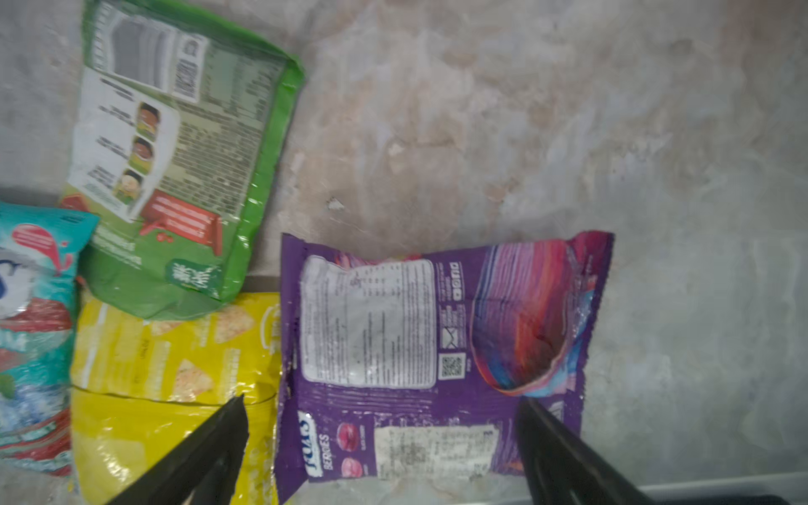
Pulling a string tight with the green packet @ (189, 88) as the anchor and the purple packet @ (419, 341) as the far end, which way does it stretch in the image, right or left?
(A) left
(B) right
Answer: B
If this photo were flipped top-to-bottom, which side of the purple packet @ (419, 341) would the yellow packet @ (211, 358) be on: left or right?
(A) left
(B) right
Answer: A
